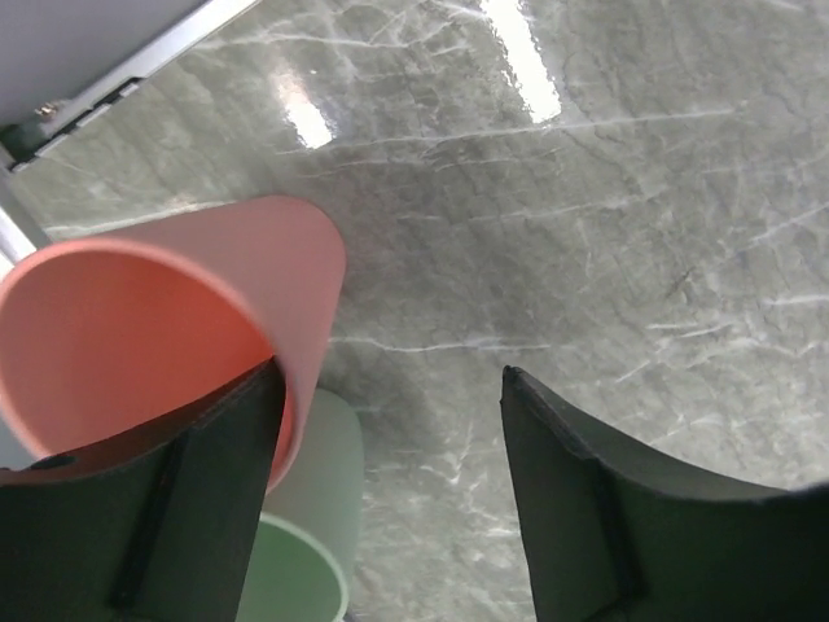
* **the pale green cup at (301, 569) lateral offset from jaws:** left 4.6cm
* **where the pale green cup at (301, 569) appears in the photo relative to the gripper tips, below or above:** below
